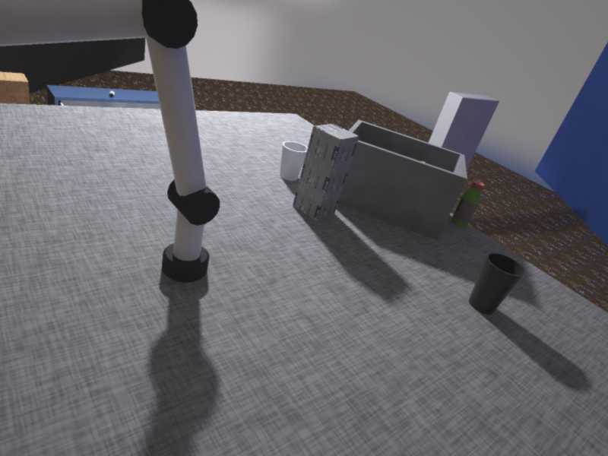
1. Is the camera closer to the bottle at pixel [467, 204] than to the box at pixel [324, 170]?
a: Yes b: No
b
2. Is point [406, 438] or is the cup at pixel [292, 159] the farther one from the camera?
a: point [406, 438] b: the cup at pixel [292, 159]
b
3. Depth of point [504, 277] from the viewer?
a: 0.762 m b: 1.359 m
a
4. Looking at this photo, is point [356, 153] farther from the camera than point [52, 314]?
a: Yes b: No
a
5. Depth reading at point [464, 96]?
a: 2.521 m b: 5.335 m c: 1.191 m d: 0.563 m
a
